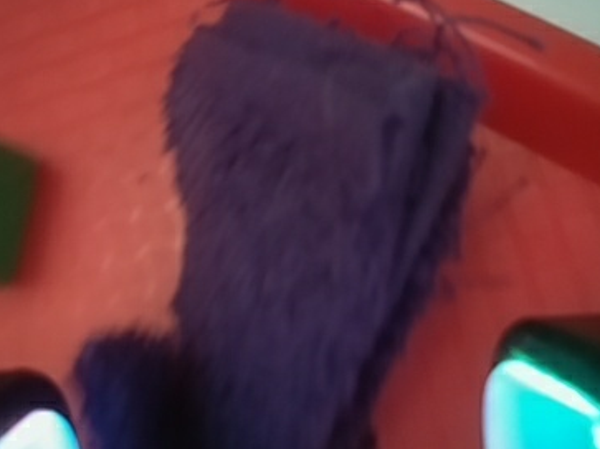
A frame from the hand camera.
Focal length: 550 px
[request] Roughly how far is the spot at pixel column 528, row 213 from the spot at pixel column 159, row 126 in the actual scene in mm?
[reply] approximately 81 mm
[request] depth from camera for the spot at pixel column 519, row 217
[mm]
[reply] approximately 110 mm
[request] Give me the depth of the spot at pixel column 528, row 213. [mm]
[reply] approximately 110 mm
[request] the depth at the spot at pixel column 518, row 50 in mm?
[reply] approximately 102 mm
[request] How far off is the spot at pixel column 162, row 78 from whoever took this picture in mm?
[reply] approximately 122 mm
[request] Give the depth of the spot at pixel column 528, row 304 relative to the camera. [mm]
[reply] approximately 108 mm
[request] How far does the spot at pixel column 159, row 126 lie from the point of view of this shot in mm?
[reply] approximately 121 mm
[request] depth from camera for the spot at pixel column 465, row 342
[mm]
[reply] approximately 108 mm
